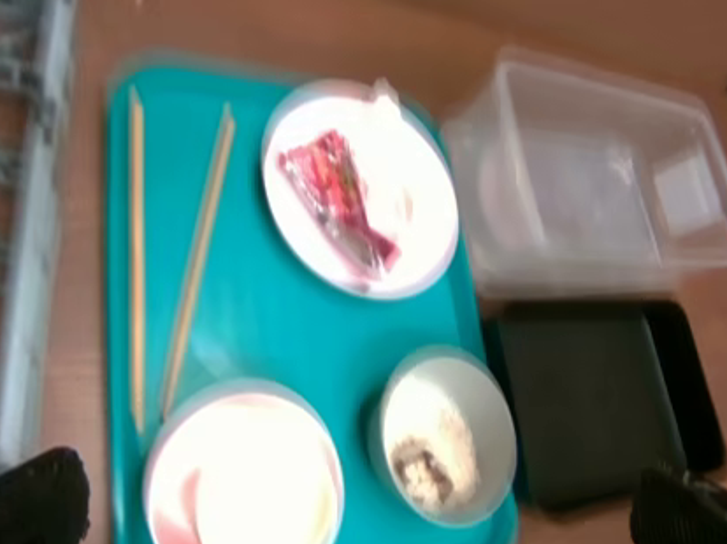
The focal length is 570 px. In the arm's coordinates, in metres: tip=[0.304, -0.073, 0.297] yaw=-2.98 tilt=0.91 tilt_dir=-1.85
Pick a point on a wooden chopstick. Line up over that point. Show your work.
Wooden chopstick: at (213, 188)
Spot straight below the gripper: (116, 474)
Gap right in the image ≈ 0.042 m
Gap up in the image ≈ 0.211 m
Image right, in the arm's axes = (cos(yaw), sin(yaw)) = (cos(-2.98), sin(-2.98)) = (-0.987, -0.161)
Image up, in the arm's axes = (-sin(yaw), cos(yaw)) = (0.161, -0.987)
Move = gap right · image right + gap up · image up = 0.042 · (-0.987, -0.161) + 0.211 · (0.161, -0.987) = (-0.007, -0.215) m
Goal = tip + move = (0.304, -0.073) + (-0.007, -0.215) = (0.297, -0.288) m
Length of the move = √((-0.007)² + (-0.215)²) = 0.215 m
Lined up already (within 0.02 m)? 0.215 ≥ 0.02, so no
